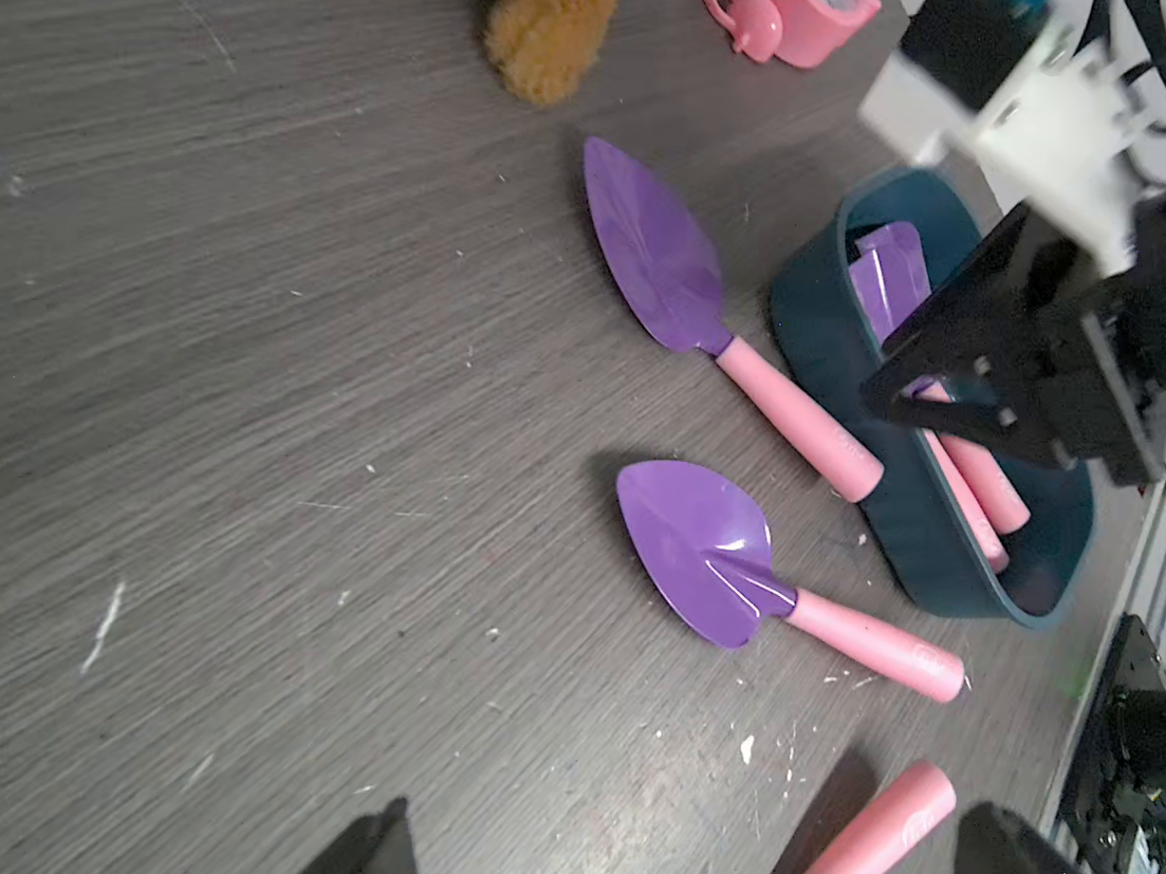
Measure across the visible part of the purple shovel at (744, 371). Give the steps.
Actual span ~ 19.3 cm
Endpoints: (585, 161), (832, 487)
Span in the image = sqrt((832 - 585)**2 + (487 - 161)**2) = 409 px
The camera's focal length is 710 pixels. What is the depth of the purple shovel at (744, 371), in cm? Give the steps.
Depth = focal length * actual span / span in the image = 710 * 19.3 / 409 = 33.5 cm
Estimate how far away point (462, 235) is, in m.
0.296
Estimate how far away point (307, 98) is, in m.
0.270
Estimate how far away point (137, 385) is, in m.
0.215
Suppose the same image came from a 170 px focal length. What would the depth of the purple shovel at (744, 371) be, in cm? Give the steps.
Depth = focal length * actual span / span in the image = 170 * 19.3 / 409 = 8.0 cm
